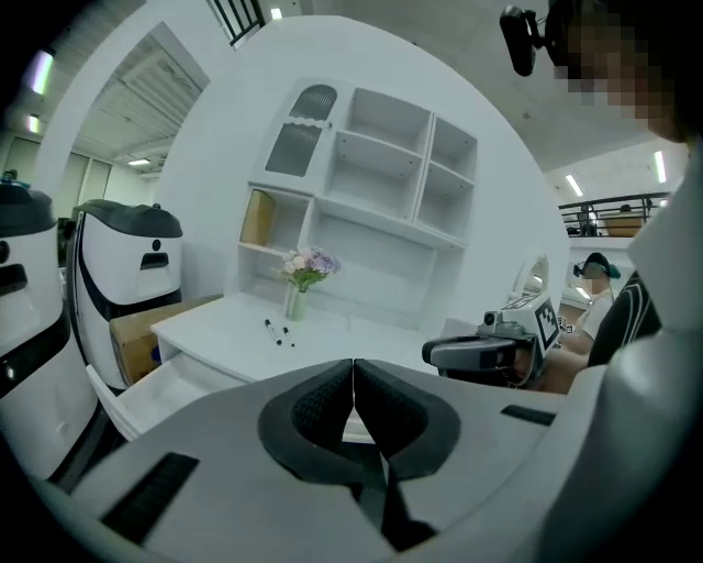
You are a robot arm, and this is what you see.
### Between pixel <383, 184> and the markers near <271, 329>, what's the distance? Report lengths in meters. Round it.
About 0.92 m.

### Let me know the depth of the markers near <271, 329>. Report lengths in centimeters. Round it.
About 54 cm.

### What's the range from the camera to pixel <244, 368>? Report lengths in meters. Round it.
About 0.33 m.

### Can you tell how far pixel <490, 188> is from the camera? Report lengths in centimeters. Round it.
About 87 cm.

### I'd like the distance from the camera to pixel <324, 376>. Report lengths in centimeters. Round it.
About 8 cm.

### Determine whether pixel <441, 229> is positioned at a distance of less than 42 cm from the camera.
No.

